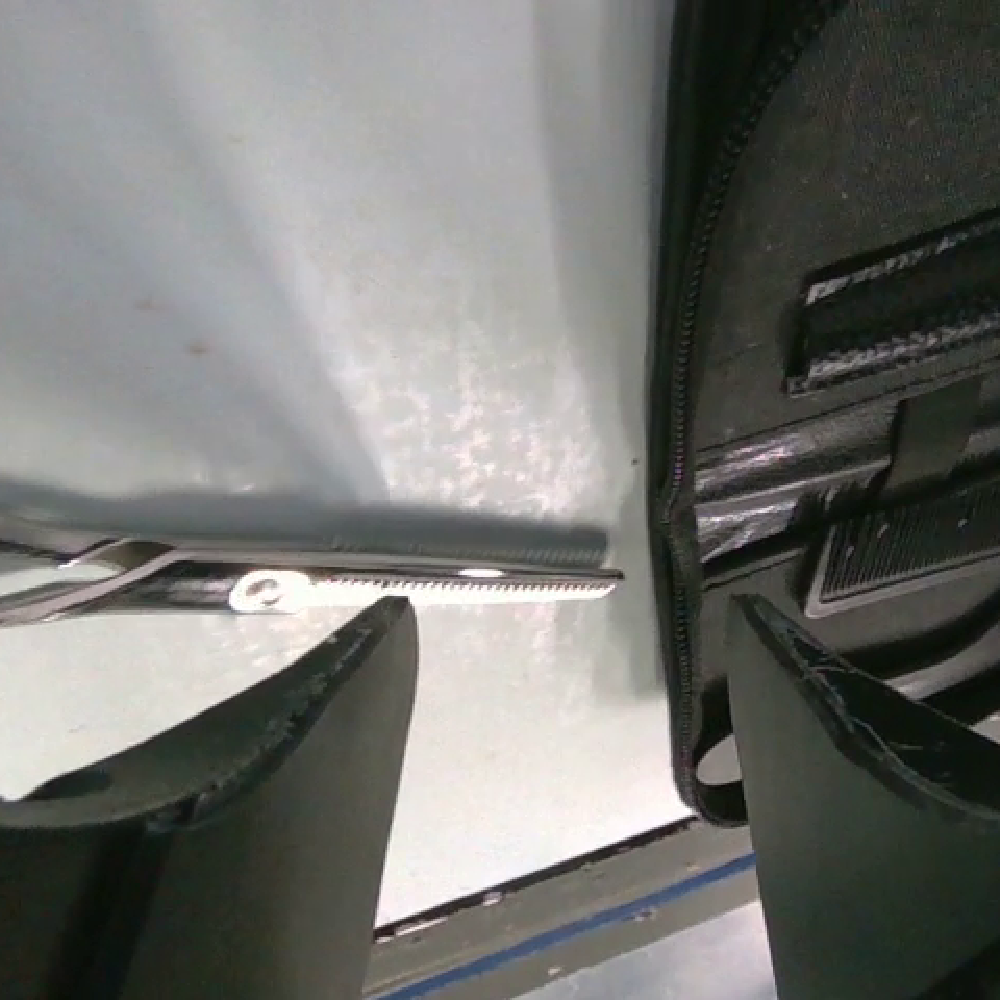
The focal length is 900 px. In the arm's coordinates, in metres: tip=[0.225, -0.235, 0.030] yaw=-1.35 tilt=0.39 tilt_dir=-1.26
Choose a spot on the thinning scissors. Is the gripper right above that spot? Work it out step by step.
Thinning scissors: at (171, 573)
Spot straight below the gripper: (526, 529)
Gap right in the image ≈ -0.056 m
Gap up in the image ≈ 0.017 m, ignoring height (the point only appears below the landing spot because of the viewpoint)
Image right, in the arm's axes = (cos(yaw), sin(yaw)) = (cos(-1.35), sin(-1.35)) = (0.219, -0.976)
Image up, in the arm's axes = (-sin(yaw), cos(yaw)) = (0.976, 0.219)
Move = gap right × image right + gap up × image up = -0.056 × (0.219, -0.976) + 0.017 × (0.976, 0.219) = (0.004, 0.058) m
Goal = tip + move = (0.225, -0.235) + (0.004, 0.058) = (0.229, -0.177) m
Length of the move = √(0.004² + 0.058²) = 0.058 m
Lined up (within 0.02 m)? 0.058 ≥ 0.02, so no
